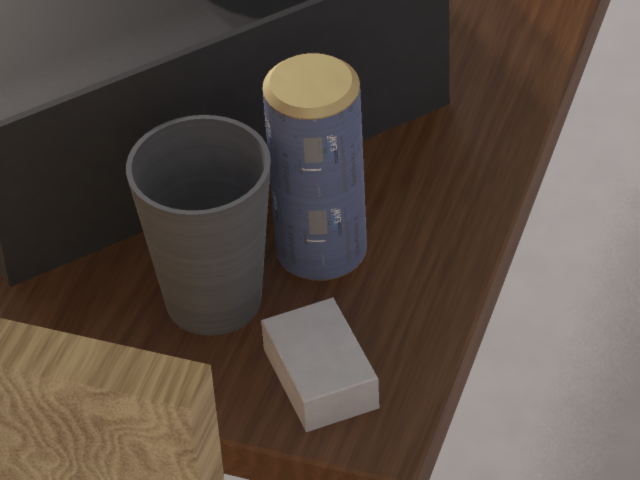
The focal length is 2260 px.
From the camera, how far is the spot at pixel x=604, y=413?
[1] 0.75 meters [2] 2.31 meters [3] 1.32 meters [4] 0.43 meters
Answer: [2] 2.31 meters
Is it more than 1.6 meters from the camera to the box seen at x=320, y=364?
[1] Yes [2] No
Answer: [2] No
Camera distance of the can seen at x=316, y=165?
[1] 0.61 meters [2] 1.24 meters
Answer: [2] 1.24 meters
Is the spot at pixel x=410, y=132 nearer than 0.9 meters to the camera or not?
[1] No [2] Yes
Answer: [1] No
